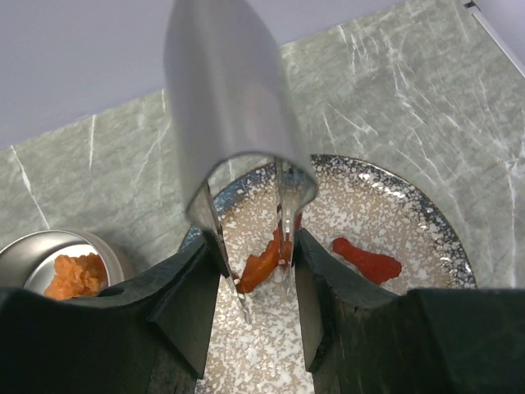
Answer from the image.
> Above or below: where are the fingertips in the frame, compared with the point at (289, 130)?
Below.
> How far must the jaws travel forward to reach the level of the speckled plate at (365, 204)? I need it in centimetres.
11.7 centimetres.
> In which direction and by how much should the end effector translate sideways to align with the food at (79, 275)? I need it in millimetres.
Left: 138 millimetres.
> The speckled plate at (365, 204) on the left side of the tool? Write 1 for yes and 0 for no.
0
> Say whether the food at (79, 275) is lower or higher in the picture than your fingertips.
Lower.
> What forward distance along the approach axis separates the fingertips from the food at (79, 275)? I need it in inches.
1.0 inches.
